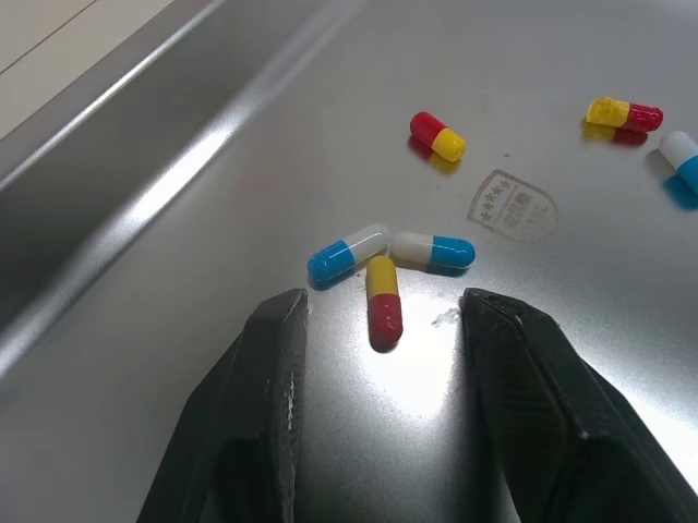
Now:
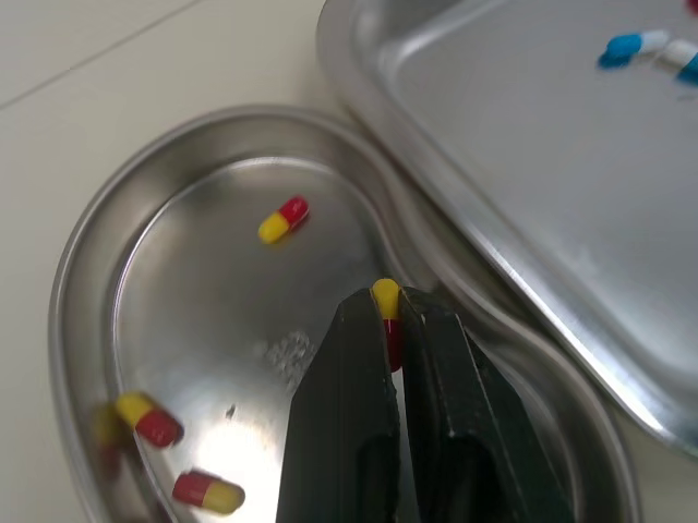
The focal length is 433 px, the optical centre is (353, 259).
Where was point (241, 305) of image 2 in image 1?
out of view
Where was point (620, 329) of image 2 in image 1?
out of view
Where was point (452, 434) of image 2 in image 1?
on the gripper
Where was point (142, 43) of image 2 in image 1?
out of view
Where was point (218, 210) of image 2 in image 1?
out of view
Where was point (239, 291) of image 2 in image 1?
out of view
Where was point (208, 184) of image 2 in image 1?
out of view
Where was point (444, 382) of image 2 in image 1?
on the gripper
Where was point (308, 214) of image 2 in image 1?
out of view
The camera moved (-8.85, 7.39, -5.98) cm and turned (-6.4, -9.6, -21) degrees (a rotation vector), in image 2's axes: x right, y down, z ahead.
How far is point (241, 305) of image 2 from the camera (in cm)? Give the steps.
Same point in image 1: out of view, so can't triangulate
Depth by eye: about 15.3 cm
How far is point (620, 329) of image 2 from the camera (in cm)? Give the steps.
Same point in image 1: out of view, so can't triangulate
Depth by eye: about 13.1 cm
